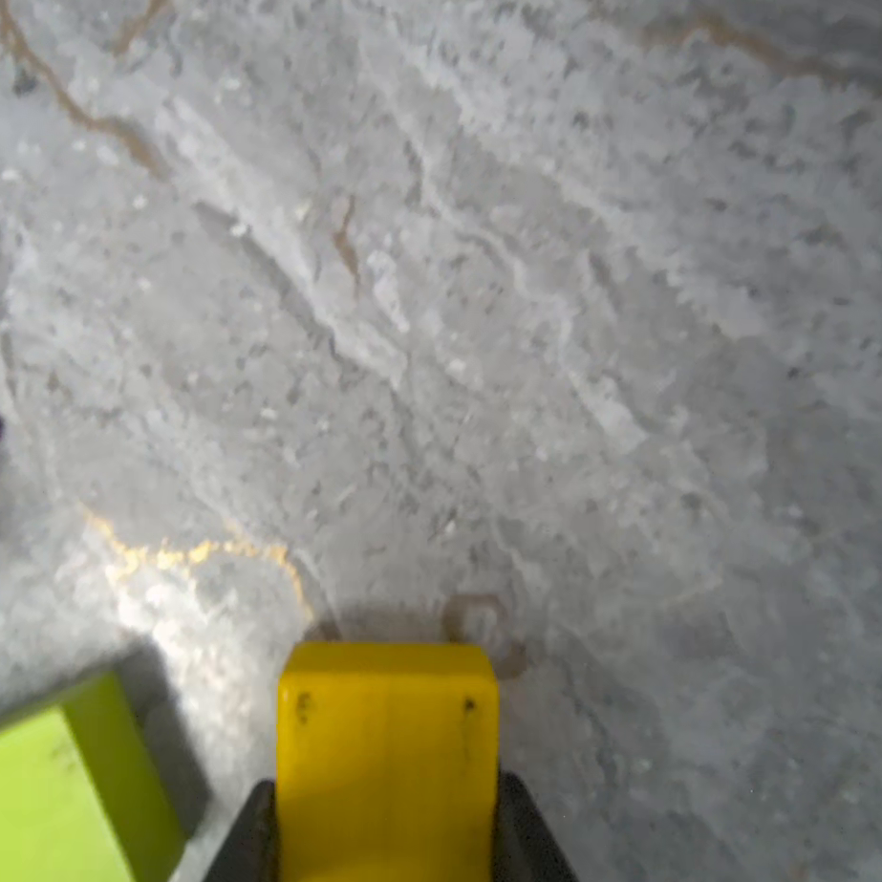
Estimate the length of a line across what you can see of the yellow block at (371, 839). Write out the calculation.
Real size ~ 2.8 cm
Endpoints: (278, 839), (493, 839)
Size in pixels = 493 - 278 = 215 px
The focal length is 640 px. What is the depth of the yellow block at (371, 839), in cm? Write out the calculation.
Distance from the camera = focal length * real size / size in pixels = 640 * 2.8 / 215 = 8.3 cm
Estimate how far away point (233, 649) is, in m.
0.10
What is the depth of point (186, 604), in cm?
9.7
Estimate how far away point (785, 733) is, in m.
0.10
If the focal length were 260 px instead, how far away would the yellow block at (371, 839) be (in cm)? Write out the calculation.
Distance from the camera = focal length * real size / size in pixels = 260 * 2.8 / 215 = 3.4 cm
